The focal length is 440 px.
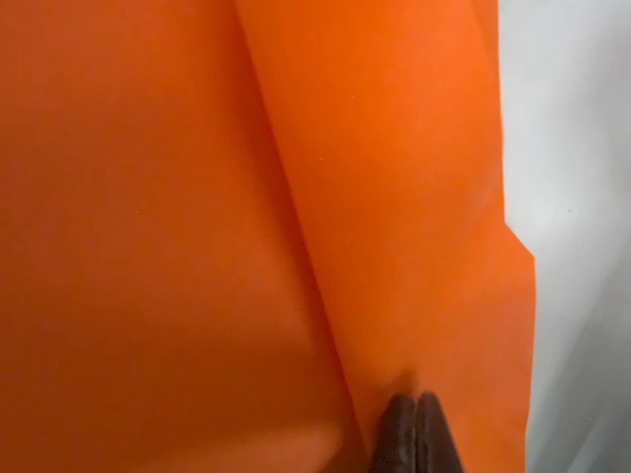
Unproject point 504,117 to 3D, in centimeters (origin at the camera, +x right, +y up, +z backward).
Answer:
(4.6, 2.7, -9.9)

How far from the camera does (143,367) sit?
7.9 cm

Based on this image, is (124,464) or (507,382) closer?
(124,464)

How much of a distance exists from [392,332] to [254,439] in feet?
0.10

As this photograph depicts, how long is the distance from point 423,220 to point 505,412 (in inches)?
2.41

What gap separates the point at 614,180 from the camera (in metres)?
0.12

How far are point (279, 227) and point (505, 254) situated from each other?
59 millimetres

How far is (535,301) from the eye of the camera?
0.370 ft

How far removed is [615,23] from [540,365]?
99 mm

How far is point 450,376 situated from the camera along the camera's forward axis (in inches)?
4.03

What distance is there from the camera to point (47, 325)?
2.84 inches

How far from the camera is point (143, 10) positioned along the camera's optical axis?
67mm

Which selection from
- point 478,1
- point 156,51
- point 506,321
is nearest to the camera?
point 156,51

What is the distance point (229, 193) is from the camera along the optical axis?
0.255 feet

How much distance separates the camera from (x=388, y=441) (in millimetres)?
83

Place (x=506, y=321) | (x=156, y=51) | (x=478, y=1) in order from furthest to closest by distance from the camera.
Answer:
(x=506, y=321), (x=478, y=1), (x=156, y=51)

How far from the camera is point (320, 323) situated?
0.296ft

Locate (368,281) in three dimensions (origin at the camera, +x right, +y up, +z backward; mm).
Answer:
(11, -8, -87)

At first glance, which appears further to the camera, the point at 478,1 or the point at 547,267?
the point at 547,267

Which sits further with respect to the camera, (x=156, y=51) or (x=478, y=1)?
(x=478, y=1)

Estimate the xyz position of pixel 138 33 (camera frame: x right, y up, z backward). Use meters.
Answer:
(-0.024, 0.028, -0.067)

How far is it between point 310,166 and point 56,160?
0.115 feet
